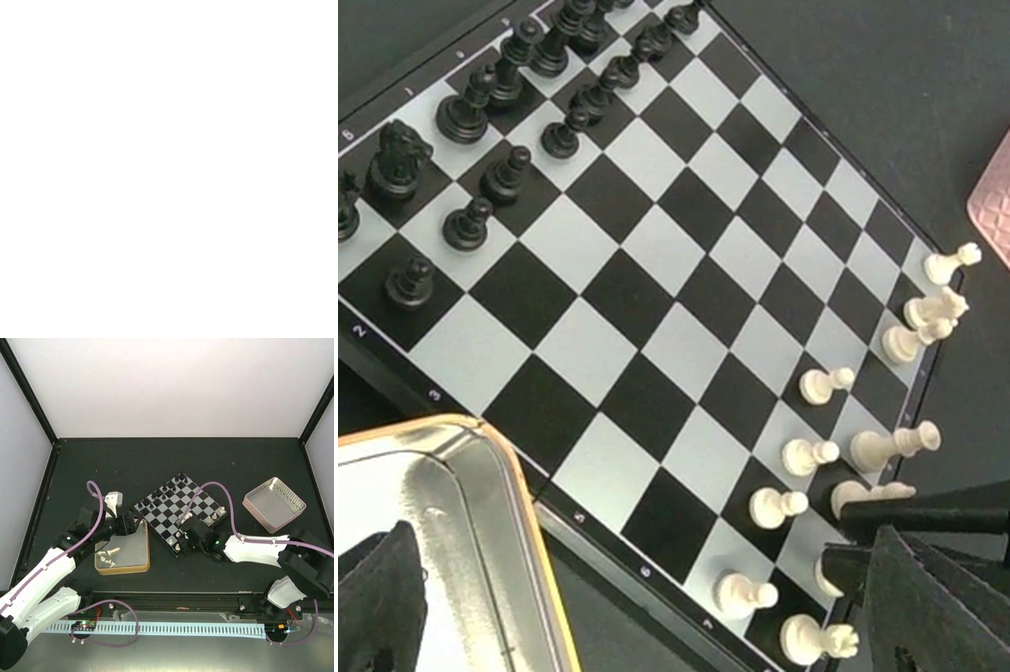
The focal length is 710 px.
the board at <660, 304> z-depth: 29.3 cm.
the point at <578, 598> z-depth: 25.0 cm.
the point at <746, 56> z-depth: 38.3 cm.
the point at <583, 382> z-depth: 26.2 cm.
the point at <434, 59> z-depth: 27.3 cm.
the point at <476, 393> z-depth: 23.8 cm.
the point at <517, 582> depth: 21.1 cm.
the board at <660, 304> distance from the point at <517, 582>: 12.7 cm.
